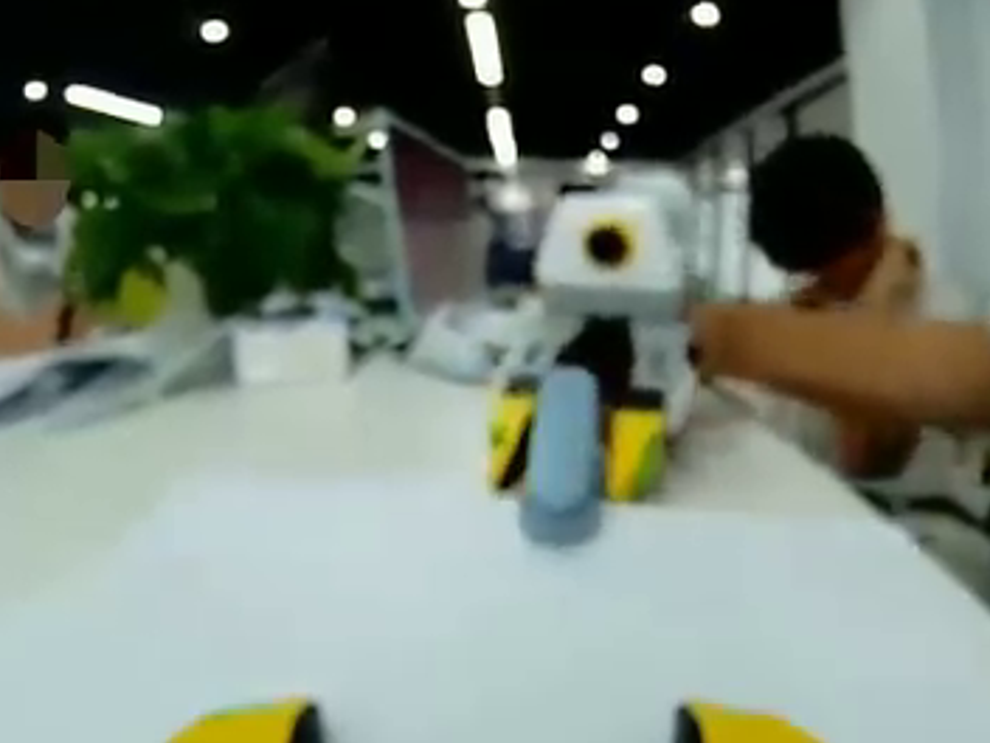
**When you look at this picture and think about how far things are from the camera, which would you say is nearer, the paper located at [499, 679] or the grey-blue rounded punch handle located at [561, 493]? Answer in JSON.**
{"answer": "paper"}

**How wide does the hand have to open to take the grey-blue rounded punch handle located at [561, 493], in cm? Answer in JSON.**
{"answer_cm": 2.6}

